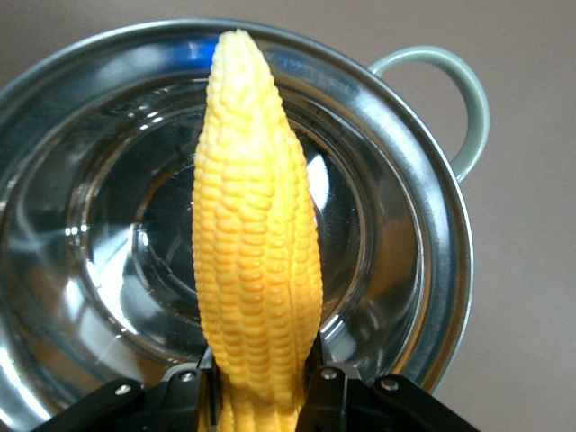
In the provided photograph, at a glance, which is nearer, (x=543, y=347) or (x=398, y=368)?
(x=398, y=368)

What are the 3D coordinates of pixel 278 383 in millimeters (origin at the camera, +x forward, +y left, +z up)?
(124, 4, -60)

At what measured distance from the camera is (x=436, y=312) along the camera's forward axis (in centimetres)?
17.1

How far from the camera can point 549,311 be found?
1.131ft

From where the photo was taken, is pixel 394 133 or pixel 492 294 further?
pixel 492 294

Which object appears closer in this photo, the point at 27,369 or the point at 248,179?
the point at 248,179

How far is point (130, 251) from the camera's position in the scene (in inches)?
9.46

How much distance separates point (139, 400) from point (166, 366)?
0.133m

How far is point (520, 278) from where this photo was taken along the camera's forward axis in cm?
33.1

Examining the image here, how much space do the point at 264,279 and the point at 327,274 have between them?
0.155 metres

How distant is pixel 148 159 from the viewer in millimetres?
223

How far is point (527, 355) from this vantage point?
0.354 meters

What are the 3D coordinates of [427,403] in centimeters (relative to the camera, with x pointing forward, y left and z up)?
(9.9, -3.9, -5.3)

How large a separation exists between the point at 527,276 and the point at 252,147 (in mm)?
339

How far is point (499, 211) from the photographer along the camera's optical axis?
1.019 feet

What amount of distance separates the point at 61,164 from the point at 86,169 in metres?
0.020

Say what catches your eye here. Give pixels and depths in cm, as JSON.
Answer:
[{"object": "corn", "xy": [256, 253], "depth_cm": 11.0}]

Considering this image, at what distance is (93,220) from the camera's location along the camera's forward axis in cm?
21.6
